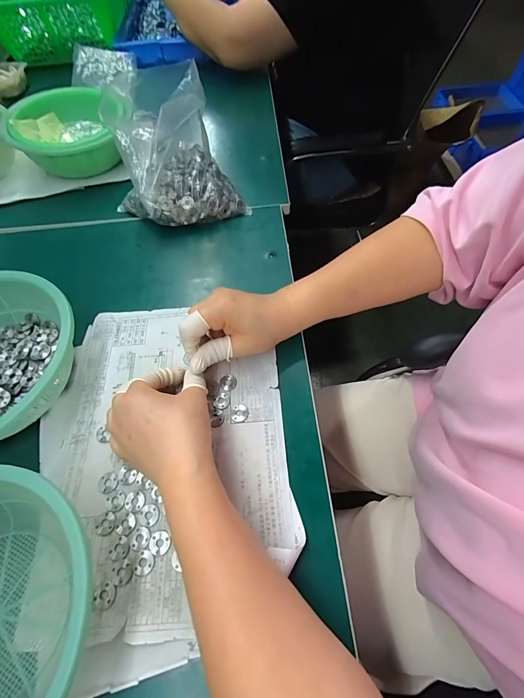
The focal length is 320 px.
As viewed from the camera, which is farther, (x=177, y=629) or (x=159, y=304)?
(x=159, y=304)

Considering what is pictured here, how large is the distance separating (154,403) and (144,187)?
30.7 centimetres

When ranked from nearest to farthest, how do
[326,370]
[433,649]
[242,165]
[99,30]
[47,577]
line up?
[47,577] → [433,649] → [242,165] → [99,30] → [326,370]

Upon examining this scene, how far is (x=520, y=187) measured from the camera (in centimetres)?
24.7

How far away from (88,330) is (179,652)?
302 millimetres

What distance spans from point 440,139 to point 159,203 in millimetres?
1229

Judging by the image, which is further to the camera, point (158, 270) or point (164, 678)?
point (158, 270)

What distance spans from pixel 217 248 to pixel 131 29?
2.541 feet

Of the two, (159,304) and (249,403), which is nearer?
(249,403)

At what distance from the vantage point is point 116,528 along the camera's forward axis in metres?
0.266

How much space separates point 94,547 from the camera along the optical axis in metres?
0.262

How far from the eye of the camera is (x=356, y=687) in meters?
0.181

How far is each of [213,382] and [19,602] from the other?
0.224 m

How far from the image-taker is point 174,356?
0.344 meters

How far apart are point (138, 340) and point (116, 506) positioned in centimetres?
16.5

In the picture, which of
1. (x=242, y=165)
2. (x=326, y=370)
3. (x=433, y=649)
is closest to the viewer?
(x=433, y=649)

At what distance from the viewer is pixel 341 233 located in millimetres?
1021

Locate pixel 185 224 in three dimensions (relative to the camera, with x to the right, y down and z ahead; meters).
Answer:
(-0.102, -0.165, 0.429)

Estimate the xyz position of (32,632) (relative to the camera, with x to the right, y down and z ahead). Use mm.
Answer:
(-167, 206, 233)

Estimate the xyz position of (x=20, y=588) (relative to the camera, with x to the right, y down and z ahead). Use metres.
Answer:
(-0.186, 0.185, 0.248)

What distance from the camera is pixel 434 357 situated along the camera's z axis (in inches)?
19.86

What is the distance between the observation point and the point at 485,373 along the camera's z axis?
246 millimetres

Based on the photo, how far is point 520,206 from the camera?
246mm
